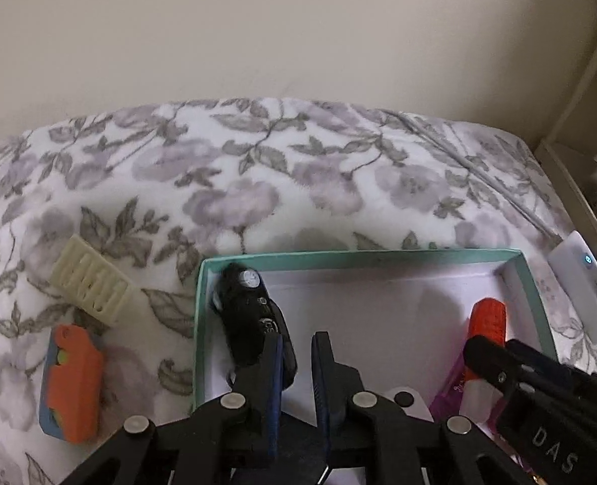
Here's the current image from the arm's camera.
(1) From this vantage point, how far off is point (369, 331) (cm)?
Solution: 18.0 centimeters.
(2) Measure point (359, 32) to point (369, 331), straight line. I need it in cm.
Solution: 30.1 centimeters.
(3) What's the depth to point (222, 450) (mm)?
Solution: 58 millimeters.
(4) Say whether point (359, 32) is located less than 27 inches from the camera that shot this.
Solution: Yes.
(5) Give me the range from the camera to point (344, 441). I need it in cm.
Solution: 6.6 centimeters.
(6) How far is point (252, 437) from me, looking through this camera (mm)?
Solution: 64 millimeters.
